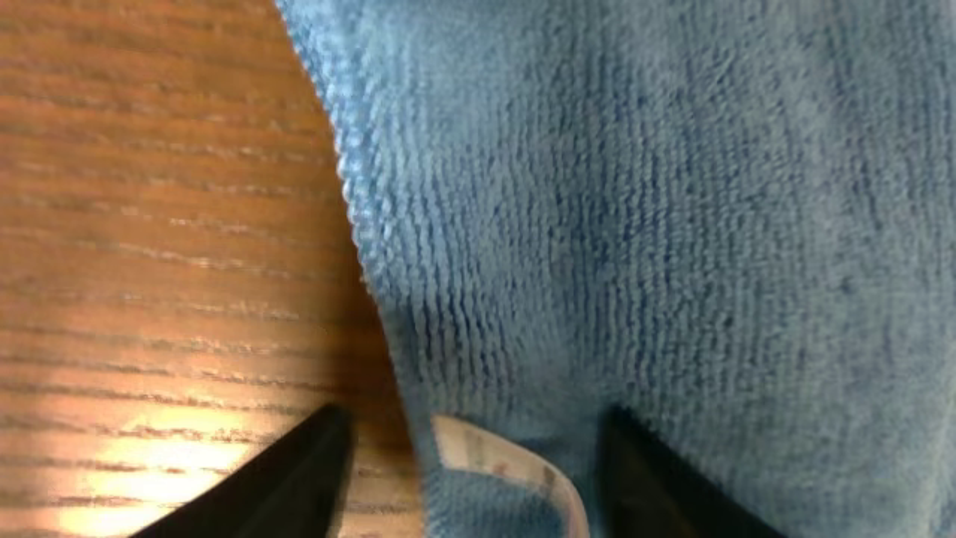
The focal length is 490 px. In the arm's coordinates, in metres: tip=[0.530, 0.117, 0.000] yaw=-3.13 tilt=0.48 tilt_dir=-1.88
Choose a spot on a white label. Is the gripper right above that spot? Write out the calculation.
White label: at (475, 450)
Going straight down, the gripper lands at: (472, 444)
Gap right in the picture ≈ 0.001 m
Gap up in the picture ≈ -0.002 m
Picture right, in the arm's axes = (cos(yaw), sin(yaw)) = (cos(-3.13), sin(-3.13)) = (-1.000, -0.012)
Picture up, in the arm's axes = (-sin(yaw), cos(yaw)) = (0.012, -1.000)
Move = gap right * picture right + gap up * picture up = 0.001 * (-1.000, -0.012) + (-0.002) * (0.012, -1.000) = (-0.001, 0.002) m
Goal = tip + move = (0.530, 0.117) + (-0.001, 0.002) = (0.529, 0.119) m
Length of the move = sqrt((-0.001)^2 + 0.002^2) = 0.002 m
Lined up (within 0.02 m)? 0.002 < 0.02, so yes
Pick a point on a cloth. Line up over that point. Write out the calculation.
Cloth: at (649, 172)
Going straight down, the gripper lands at: (472, 444)
Gap right in the picture ≈ 0.031 m
Gap up in the picture ≈ 0.052 m
Picture right, in the arm's axes = (cos(yaw), sin(yaw)) = (cos(-3.13), sin(-3.13)) = (-1.000, -0.012)
Picture up, in the arm's axes = (-sin(yaw), cos(yaw)) = (0.012, -1.000)
Move = gap right * picture right + gap up * picture up = 0.031 * (-1.000, -0.012) + 0.052 * (0.012, -1.000) = (-0.030, -0.052) m
Goal = tip + move = (0.530, 0.117) + (-0.030, -0.052) = (0.500, 0.065) m
Length of the move = sqrt((-0.030)^2 + (-0.052)^2) = 0.060 m
Already lined up (within 0.02 m)? 0.060 >= 0.02, so no
